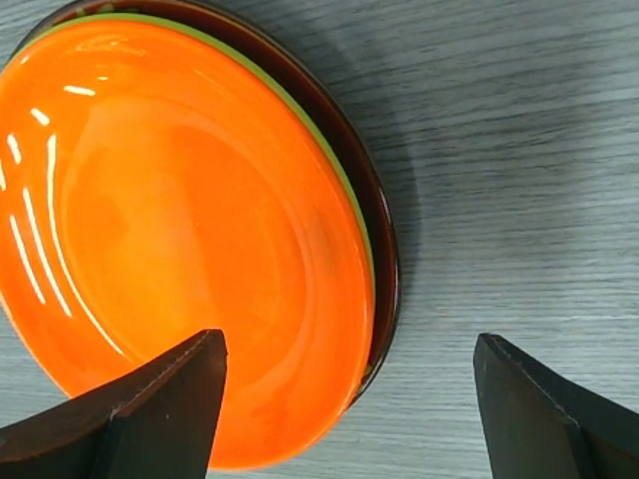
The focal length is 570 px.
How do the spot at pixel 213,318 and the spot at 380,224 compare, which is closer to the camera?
The nearer one is the spot at 380,224.
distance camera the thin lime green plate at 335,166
I'd estimate 15.2 centimetres.
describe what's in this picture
A glossy orange plate sits on top of a green one and a dark brown one, with two black gripper fingers at the bottom of the view.
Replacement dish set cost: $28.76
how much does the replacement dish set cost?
The replacement dish set costs $28.76.
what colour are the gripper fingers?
The gripper fingers are black.
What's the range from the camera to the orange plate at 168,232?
The camera is 20.0 centimetres from the orange plate at 168,232.
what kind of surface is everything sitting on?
It's a grey surface with a wood-grain look.
